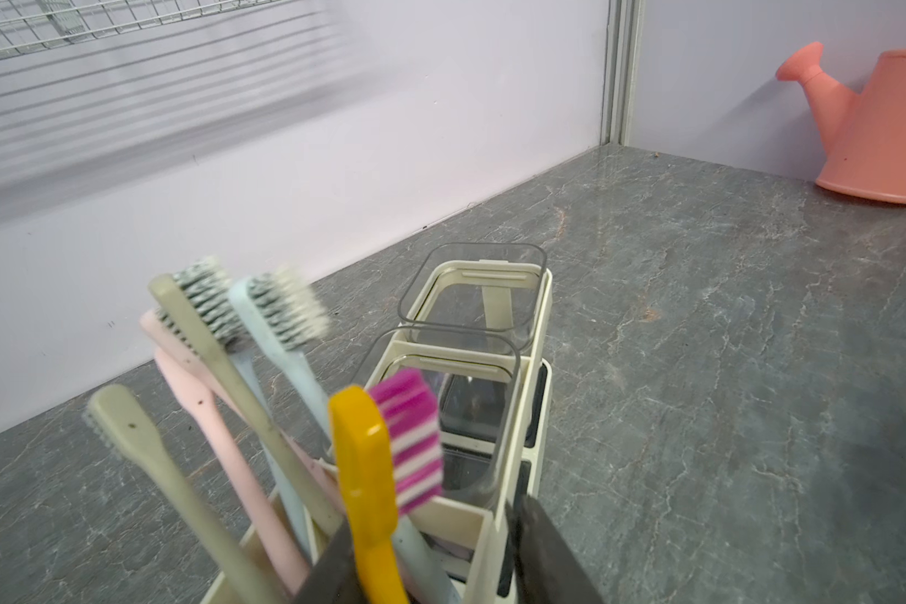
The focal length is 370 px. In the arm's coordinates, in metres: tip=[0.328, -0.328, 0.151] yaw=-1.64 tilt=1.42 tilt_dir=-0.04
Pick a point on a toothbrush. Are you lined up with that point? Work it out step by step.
Toothbrush: pixel (115, 415)
Spot straight below the gripper: below the image
Error right in the image ~ -0.091 m
Error up in the image ~ 0.024 m
Image right, in the arm's axes = (cos(yaw), sin(yaw)) = (cos(-1.64), sin(-1.64)) = (-0.069, -0.998)
Image up, in the arm's axes = (-sin(yaw), cos(yaw)) = (0.998, -0.069)
Move = error right * image right + error up * image up = -0.091 * (-0.069, -0.998) + 0.024 * (0.998, -0.069) = (0.030, 0.089) m
Goal = tip + move = (0.328, -0.328) + (0.030, 0.089) = (0.358, -0.239) m
Distance to move = sqrt(0.030**2 + 0.089**2) = 0.094 m
Lined up (within 0.02 m)? 0.094 >= 0.02, so no
